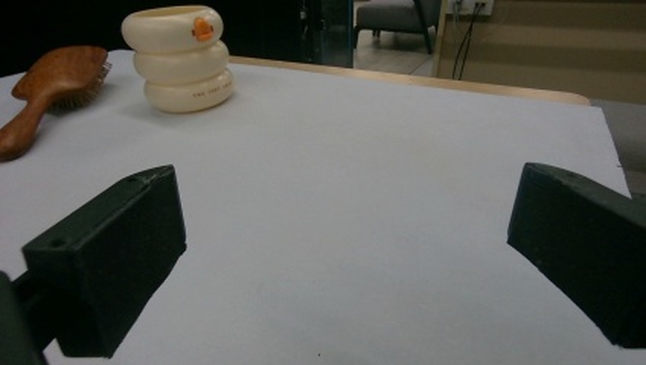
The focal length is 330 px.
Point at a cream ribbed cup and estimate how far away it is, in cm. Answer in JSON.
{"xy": [182, 57], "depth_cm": 34.1}
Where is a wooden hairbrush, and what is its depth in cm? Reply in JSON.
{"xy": [47, 85], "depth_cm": 37.1}
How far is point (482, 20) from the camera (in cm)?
129.1
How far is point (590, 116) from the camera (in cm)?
31.3
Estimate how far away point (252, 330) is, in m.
0.153
